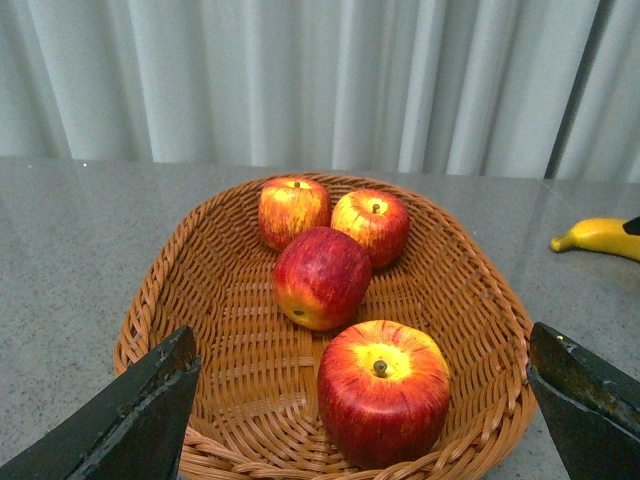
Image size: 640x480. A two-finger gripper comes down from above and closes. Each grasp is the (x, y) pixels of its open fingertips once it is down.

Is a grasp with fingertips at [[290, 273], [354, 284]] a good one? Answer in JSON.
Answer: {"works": false, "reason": "too_narrow"}

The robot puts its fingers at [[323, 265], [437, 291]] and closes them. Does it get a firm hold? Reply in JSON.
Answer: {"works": false, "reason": "finger_hits_object"}

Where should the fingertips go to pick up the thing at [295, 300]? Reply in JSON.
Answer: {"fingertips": [[259, 277], [385, 284]]}

